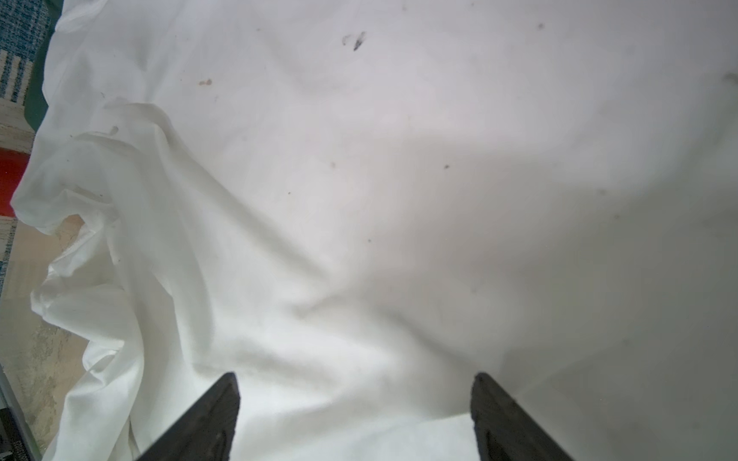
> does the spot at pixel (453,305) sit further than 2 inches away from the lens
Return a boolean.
True
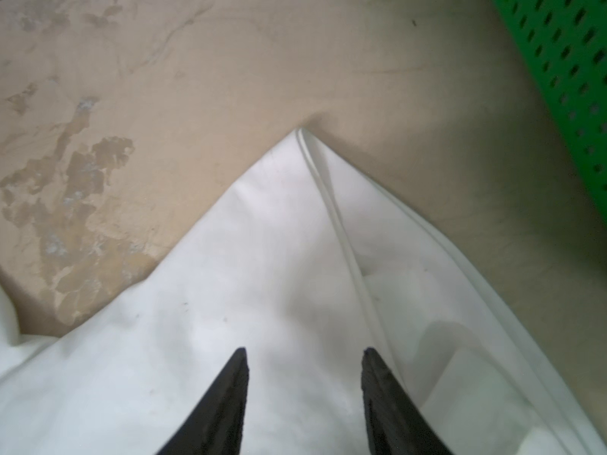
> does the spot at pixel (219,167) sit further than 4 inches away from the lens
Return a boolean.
True
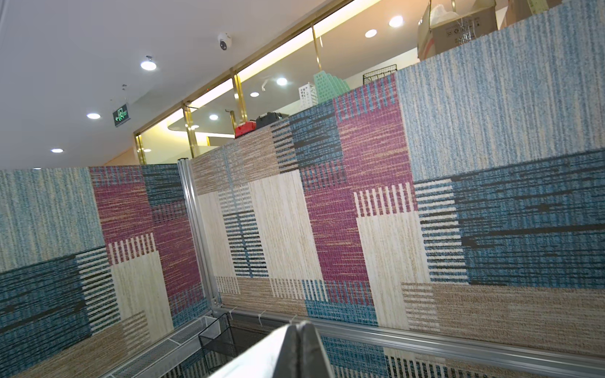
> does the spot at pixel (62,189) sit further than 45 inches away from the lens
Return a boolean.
False
